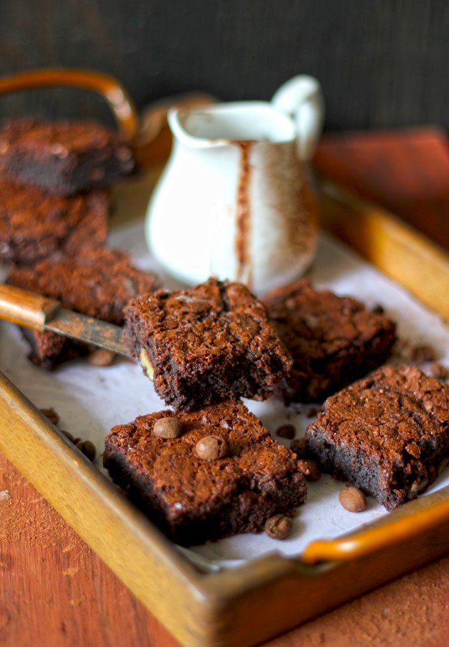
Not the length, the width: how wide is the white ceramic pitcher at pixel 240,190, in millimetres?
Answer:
70 mm.
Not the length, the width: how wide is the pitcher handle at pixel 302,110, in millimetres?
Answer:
20 mm.
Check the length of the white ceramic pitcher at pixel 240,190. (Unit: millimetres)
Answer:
101 mm.
